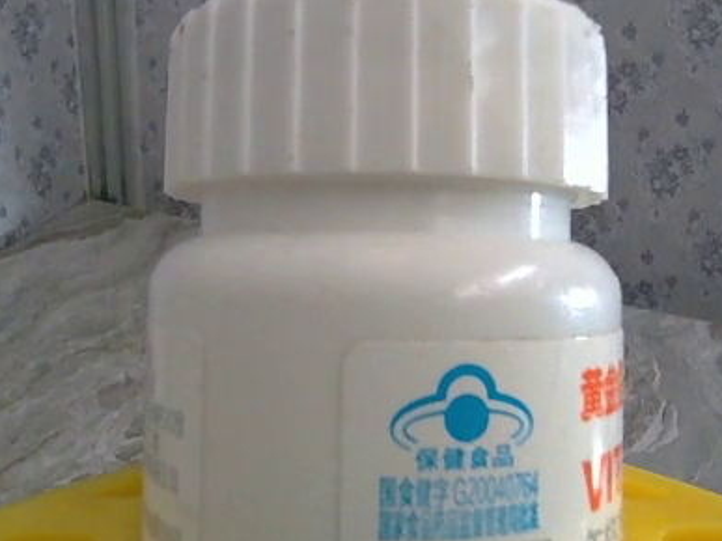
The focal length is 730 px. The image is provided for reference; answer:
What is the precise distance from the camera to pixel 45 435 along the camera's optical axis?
1.384 feet

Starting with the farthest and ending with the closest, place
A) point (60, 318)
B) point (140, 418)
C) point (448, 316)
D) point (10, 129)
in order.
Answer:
point (10, 129) > point (60, 318) > point (140, 418) > point (448, 316)

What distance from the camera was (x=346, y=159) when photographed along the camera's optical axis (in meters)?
0.051

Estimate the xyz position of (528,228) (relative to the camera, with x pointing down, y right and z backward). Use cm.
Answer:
(-0.3, 1.3, -5.6)

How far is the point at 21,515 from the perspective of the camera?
2.95 inches

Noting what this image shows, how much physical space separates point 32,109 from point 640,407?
55.7 cm

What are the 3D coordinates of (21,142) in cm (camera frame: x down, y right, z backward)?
(-11.3, -30.0, -63.9)

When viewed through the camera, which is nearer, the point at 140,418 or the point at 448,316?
the point at 448,316

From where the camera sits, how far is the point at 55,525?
7.4 centimetres

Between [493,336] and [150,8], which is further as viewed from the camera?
[150,8]

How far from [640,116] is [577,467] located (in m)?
0.615

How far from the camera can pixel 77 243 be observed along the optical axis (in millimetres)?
628

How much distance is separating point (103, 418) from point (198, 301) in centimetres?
41.7

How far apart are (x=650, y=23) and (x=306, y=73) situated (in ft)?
1.989

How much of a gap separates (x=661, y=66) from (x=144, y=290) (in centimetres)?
45.3

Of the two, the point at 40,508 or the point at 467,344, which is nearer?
the point at 467,344

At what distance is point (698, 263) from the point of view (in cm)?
65.1

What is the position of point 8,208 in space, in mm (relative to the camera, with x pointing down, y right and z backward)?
(-55, -311, -641)

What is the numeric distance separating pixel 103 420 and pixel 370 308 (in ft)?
1.392

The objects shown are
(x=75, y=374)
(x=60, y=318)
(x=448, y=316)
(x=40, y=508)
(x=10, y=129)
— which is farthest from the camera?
(x=10, y=129)

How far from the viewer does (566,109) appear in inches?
2.18

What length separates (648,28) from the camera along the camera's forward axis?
1.900ft

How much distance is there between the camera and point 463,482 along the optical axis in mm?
50
